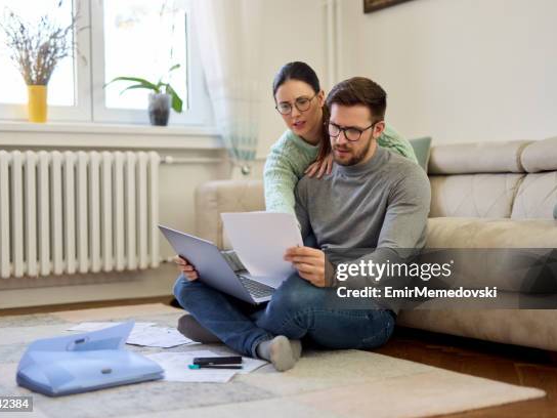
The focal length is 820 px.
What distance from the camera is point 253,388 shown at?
6.07ft

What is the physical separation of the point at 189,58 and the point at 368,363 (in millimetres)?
2283

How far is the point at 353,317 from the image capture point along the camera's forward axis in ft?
6.97

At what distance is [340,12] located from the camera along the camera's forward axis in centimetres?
428

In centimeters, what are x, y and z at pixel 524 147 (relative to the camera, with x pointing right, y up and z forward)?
(89, 22, 295)

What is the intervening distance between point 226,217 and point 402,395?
0.59 metres

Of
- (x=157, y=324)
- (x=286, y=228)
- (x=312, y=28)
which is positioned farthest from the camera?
(x=312, y=28)

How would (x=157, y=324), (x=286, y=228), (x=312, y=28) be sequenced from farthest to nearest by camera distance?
(x=312, y=28)
(x=157, y=324)
(x=286, y=228)

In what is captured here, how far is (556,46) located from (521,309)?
1409mm

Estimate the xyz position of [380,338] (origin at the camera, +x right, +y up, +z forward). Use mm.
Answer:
(280, -356, 2246)

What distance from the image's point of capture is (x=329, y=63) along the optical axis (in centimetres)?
425

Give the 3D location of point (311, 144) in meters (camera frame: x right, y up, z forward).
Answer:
(0.10, 0.19, 2.44)

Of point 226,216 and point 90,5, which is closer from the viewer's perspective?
point 226,216

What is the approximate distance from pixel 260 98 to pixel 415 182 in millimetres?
1983

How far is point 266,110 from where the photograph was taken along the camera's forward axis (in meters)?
4.12

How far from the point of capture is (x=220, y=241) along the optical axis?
330 centimetres

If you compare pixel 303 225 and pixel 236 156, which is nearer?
pixel 303 225

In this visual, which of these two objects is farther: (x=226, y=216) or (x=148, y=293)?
(x=148, y=293)

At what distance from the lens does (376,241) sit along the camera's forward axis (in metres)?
2.18

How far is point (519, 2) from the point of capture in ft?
10.9

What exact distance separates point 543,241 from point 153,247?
78.8 inches

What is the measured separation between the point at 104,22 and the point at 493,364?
8.08ft

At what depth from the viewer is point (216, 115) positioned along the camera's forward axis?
12.6 ft
